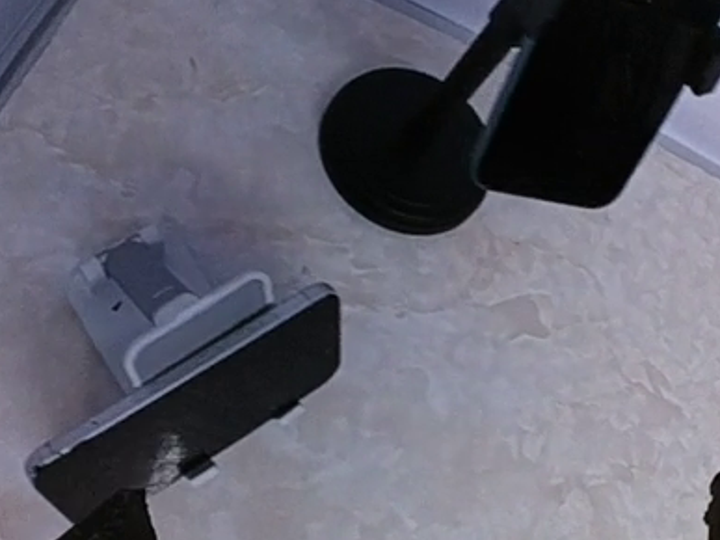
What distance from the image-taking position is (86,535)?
8.4 cm

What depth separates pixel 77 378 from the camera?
0.303 meters

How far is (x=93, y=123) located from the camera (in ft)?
1.142

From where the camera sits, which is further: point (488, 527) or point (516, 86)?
point (488, 527)

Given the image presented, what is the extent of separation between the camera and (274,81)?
1.299 ft

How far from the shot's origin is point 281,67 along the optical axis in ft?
1.317

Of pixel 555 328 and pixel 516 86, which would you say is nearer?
pixel 516 86

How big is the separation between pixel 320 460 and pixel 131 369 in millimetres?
133

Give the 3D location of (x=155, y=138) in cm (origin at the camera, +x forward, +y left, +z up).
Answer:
(35.7, 11.7, 7.2)

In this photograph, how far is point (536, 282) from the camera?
0.408 m

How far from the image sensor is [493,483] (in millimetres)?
352

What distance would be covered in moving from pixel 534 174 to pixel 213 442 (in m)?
0.180

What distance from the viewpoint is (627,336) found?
0.417 meters

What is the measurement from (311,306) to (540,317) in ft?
0.619

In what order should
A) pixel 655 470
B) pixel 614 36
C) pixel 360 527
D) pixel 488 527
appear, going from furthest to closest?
pixel 655 470 > pixel 488 527 > pixel 360 527 > pixel 614 36

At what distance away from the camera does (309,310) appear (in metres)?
0.265

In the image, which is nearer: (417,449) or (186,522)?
(186,522)

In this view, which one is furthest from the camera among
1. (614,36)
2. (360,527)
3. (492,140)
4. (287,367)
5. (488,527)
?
(488,527)

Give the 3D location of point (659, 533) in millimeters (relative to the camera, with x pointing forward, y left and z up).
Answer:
(372, -188, -175)

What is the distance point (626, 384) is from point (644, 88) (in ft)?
0.774

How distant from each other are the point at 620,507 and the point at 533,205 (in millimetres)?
206

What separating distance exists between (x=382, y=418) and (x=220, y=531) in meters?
0.105

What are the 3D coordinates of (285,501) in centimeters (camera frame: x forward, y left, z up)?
(31.5, 3.8, -11.6)
